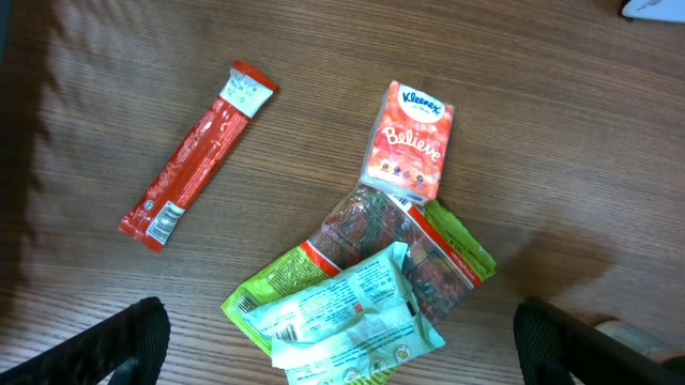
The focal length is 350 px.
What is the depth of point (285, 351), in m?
0.236
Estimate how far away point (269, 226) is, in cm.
26.9
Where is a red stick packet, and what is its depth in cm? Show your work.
Position in the image: (148, 224)
Edges: (137, 239), (258, 72)
Apparent size = sqrt((258 - 137)^2 + (239 - 72)^2) = 206 px
Physical size ≈ 15.2 cm
Depth = focal length * physical size / apparent size = 350 * 15.2 / 206 = 25.8 cm
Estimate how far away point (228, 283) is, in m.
0.271
